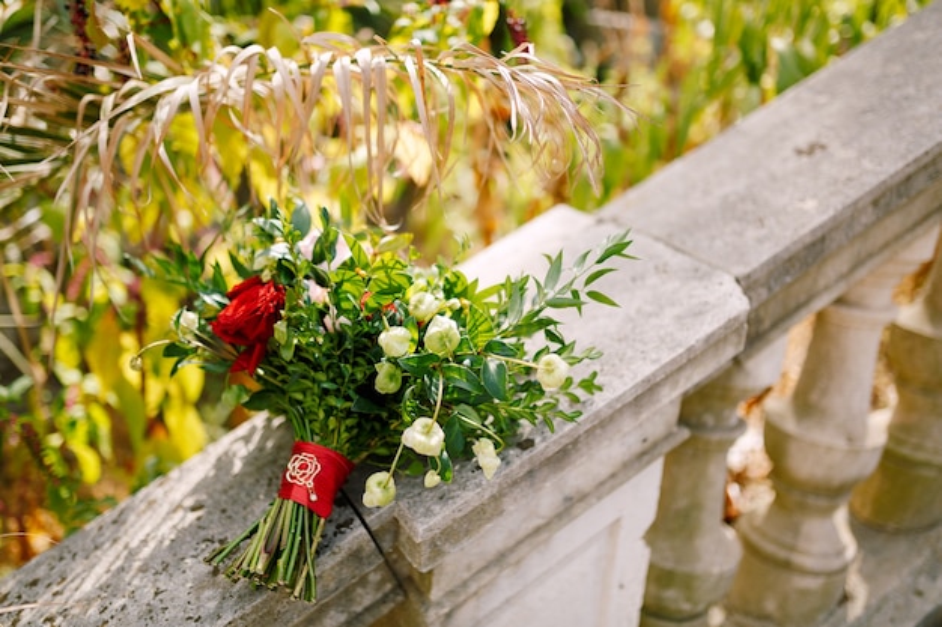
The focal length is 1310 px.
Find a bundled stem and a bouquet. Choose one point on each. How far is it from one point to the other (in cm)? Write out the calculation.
Bundled stem: at (277, 551), depth ≈ 110.3 cm
Bouquet: at (373, 366), depth ≈ 111.6 cm
Difference across the image ≈ 17.5 cm
Depth difference = 111.6 - 110.3 = 1.3 cm
Distance = sqrt(difference across the image^2 + depth difference^2) = sqrt(17.5^2 + 1.3^2) = 17.5 cm
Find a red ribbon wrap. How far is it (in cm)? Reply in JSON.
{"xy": [313, 477], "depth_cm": 110.7}
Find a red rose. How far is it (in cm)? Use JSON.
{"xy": [250, 321], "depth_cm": 111.4}
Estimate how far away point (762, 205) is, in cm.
134.8
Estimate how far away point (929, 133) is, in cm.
134.0
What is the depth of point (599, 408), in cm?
117.4
